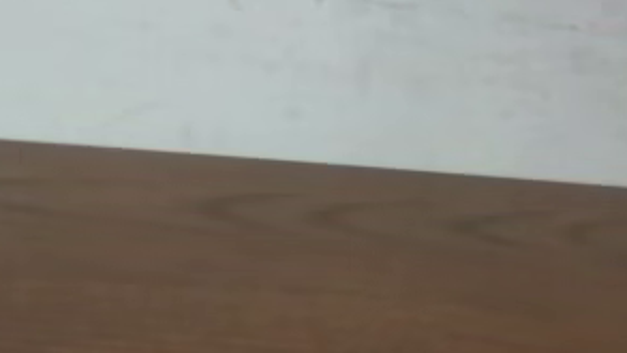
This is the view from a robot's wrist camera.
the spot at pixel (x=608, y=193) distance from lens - 0.644 m
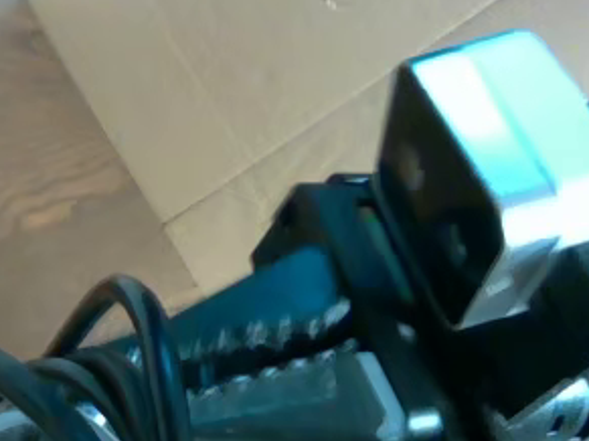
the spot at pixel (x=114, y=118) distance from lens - 0.942 m
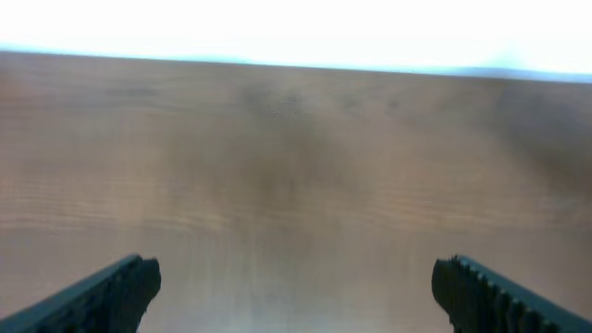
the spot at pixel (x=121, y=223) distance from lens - 0.465 m
